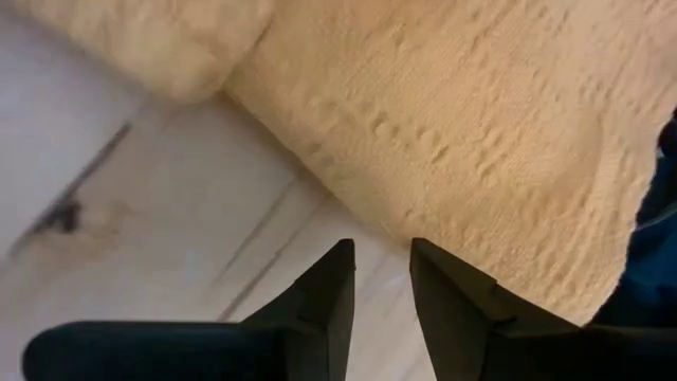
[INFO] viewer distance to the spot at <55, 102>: 8.2 cm
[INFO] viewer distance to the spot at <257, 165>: 10.6 cm
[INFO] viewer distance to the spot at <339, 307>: 6.7 cm
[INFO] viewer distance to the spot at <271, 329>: 3.4 cm
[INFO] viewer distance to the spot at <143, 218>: 9.4 cm
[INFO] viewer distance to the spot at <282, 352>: 3.5 cm
